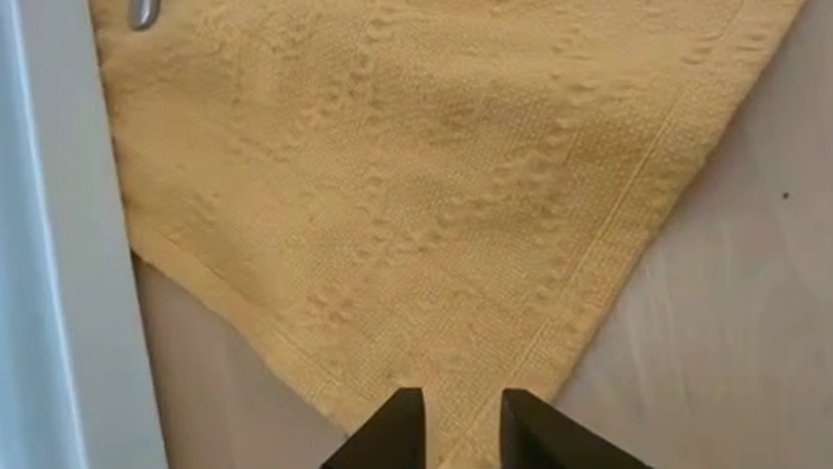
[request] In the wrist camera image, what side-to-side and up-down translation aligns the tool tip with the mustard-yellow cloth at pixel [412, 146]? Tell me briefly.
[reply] The offset is 0.8cm left and 3.7cm up.
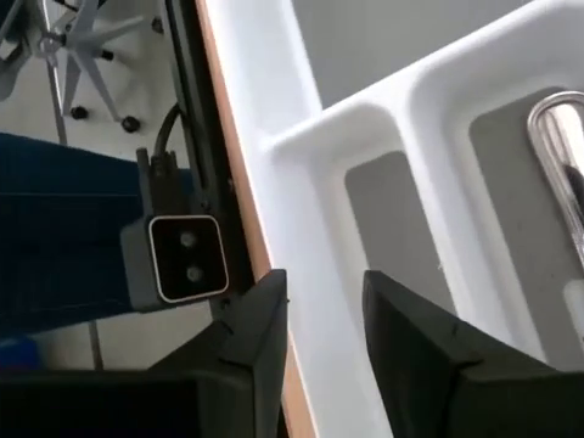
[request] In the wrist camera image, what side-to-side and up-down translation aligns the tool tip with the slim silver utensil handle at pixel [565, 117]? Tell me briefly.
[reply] The offset is 8.1cm right and 4.1cm up.
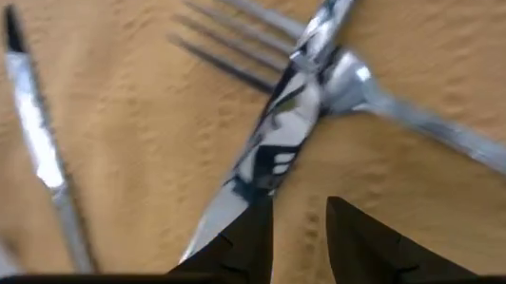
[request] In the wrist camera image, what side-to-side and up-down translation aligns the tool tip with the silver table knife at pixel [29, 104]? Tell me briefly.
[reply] The offset is 14.6cm left and 2.3cm up.
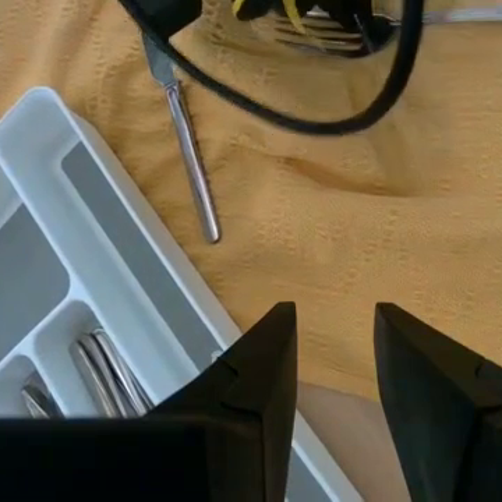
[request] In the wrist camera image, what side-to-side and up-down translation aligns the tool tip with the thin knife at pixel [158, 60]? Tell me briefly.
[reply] The offset is 10.7cm left and 6.9cm up.
